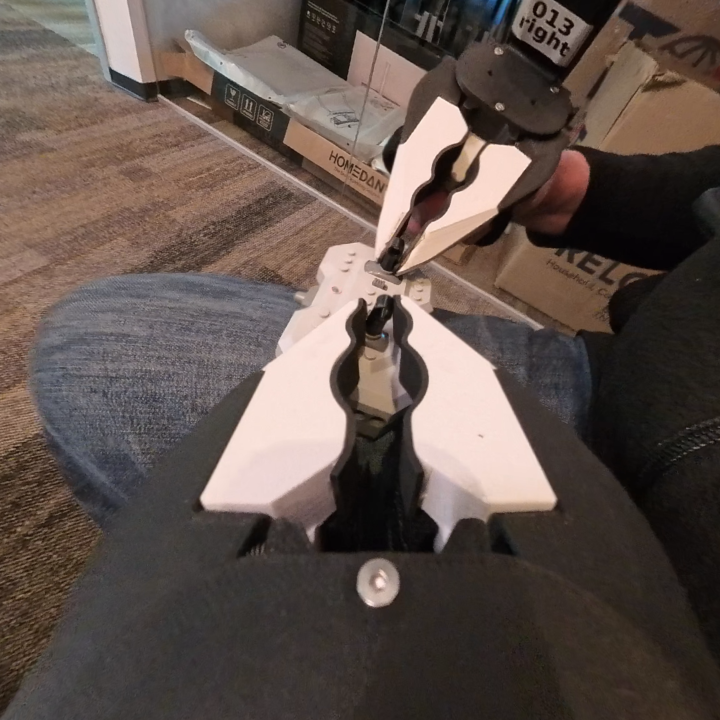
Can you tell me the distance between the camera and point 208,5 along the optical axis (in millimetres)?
1392

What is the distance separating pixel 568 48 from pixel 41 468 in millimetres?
960

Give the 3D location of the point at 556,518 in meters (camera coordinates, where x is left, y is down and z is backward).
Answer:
(-0.034, 0.027, -0.060)

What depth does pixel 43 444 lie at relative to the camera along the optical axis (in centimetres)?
73.4

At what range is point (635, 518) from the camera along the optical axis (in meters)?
0.059

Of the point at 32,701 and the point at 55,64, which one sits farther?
the point at 55,64

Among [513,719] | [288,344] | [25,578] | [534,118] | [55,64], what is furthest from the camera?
[55,64]

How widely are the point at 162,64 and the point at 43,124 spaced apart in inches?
20.39

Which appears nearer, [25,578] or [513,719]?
[513,719]

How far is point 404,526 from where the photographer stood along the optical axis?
0.136 meters

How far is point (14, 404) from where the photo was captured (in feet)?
2.483

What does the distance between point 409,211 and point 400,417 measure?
103 mm

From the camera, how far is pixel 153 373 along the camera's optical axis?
174 millimetres

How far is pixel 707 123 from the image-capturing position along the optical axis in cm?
77.7

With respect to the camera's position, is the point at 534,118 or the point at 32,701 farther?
the point at 534,118

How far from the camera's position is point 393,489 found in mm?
144

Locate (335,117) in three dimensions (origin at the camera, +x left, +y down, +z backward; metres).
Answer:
(0.086, -0.945, -1.312)

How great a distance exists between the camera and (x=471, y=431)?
7.6 centimetres

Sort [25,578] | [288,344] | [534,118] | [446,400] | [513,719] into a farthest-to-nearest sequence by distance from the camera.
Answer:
[25,578]
[534,118]
[288,344]
[446,400]
[513,719]

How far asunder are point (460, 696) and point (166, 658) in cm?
3.5

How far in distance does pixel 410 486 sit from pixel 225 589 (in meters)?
0.037

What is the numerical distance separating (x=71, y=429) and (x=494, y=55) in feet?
1.011

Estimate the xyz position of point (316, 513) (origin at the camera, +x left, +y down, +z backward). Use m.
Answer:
(0.008, 0.031, -0.073)
